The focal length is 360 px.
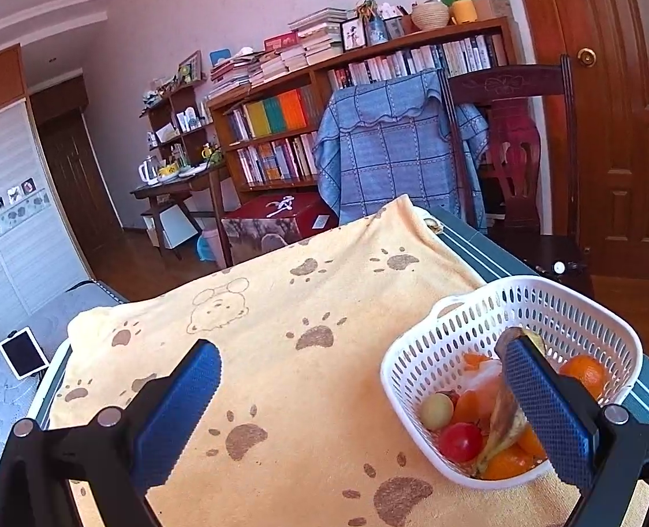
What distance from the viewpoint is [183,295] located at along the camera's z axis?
1.860ft

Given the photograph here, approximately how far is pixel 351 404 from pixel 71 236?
3625 millimetres

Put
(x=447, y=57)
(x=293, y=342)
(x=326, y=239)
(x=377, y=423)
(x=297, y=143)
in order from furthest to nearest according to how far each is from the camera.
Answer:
(x=297, y=143) → (x=447, y=57) → (x=326, y=239) → (x=293, y=342) → (x=377, y=423)

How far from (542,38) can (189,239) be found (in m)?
3.01

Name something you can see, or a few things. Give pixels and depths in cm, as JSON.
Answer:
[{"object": "small pale green fruit", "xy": [436, 411], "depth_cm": 23.7}, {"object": "red tomato", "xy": [459, 440], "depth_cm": 20.0}, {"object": "yellow towel", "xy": [308, 367], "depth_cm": 37.0}]

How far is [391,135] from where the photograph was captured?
112.3cm

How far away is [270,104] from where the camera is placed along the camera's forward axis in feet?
5.55

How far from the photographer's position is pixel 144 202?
12.517 feet

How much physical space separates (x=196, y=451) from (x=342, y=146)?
3.735 feet

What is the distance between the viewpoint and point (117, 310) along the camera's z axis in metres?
0.57

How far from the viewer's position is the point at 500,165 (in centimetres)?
95.6

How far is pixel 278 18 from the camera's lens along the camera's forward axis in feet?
5.02

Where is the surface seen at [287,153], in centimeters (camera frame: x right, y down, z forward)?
(-19.9, -56.1, 177.0)

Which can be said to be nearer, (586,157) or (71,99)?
(586,157)

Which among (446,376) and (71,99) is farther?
(71,99)

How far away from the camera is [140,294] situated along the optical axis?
103.45 inches

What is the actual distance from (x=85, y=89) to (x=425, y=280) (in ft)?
18.01

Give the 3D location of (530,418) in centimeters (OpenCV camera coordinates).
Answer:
(5.8, 4.7, 8.4)
